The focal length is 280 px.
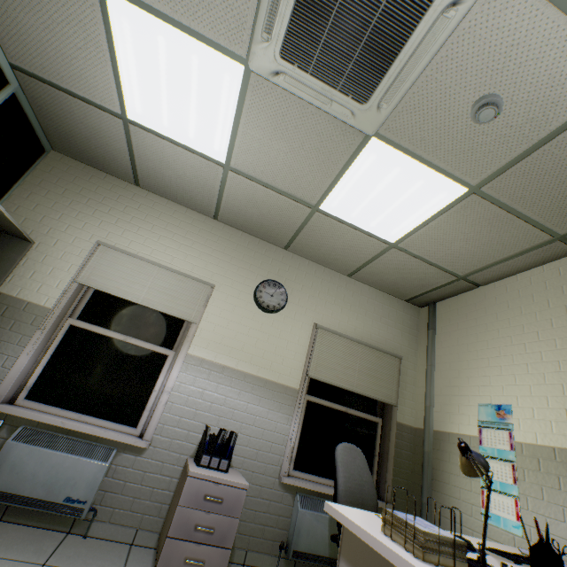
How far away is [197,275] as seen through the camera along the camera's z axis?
11.1 feet

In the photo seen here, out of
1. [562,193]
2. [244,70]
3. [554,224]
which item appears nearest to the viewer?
[244,70]

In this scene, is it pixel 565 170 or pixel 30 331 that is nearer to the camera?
pixel 565 170

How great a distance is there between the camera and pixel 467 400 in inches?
123

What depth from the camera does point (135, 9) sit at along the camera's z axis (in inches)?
72.7

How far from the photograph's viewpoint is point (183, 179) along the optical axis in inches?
125

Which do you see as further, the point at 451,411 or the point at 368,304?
the point at 368,304

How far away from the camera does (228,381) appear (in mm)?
3096

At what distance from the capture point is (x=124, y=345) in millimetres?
2996

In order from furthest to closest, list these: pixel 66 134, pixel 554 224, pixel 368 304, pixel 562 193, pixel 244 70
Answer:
1. pixel 368 304
2. pixel 66 134
3. pixel 554 224
4. pixel 562 193
5. pixel 244 70

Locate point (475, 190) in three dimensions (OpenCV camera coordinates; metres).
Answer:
(1.61, -0.78, 2.38)

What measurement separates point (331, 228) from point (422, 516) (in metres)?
3.28

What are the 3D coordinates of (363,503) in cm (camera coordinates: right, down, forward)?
(67, 184, 237)

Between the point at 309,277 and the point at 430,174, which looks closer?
the point at 430,174

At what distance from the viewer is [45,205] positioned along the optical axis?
3098 millimetres

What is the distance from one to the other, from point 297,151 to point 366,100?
73 cm

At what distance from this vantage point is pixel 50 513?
229 cm

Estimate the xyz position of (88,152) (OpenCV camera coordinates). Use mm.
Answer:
(-2204, -1475, 3199)

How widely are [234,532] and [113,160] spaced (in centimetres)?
379

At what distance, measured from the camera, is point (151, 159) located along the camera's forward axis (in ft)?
9.95

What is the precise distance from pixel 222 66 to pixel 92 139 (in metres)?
1.86

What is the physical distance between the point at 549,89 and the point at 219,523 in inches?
144

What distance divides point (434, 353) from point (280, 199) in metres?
2.83
